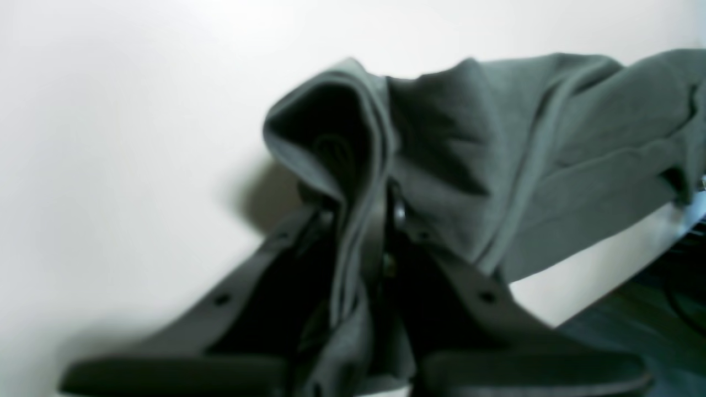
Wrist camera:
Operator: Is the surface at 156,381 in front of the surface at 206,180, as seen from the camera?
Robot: yes
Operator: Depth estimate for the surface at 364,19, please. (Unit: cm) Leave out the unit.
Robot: 13.6
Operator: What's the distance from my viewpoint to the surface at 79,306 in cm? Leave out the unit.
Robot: 10.5
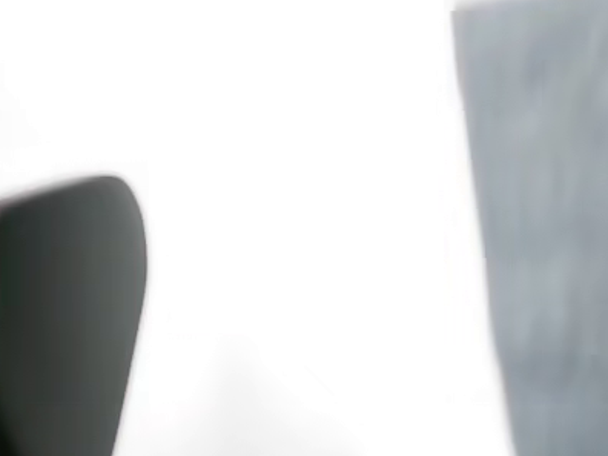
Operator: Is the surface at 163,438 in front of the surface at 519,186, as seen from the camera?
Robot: no
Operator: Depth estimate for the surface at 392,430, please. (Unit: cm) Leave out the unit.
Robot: 19.7
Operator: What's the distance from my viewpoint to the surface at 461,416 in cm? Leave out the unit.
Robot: 18.7
